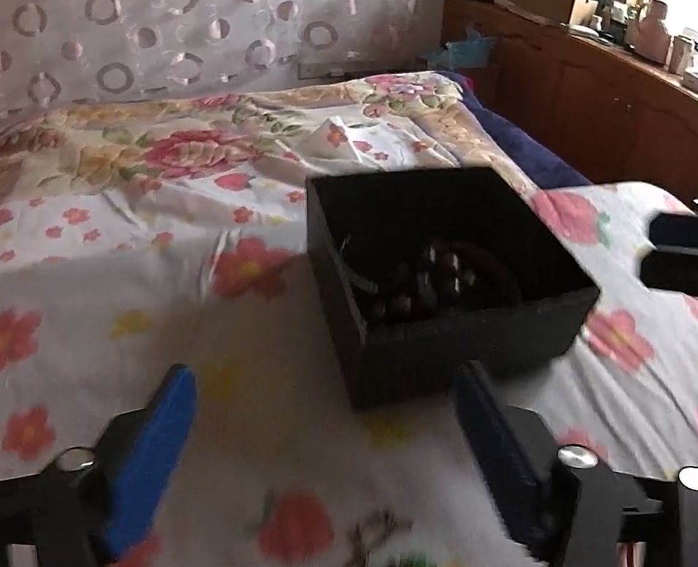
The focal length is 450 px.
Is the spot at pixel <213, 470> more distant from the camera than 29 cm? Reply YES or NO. NO
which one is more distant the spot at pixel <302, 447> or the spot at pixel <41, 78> Probably the spot at pixel <41, 78>.
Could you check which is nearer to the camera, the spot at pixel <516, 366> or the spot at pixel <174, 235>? Closer: the spot at pixel <516, 366>
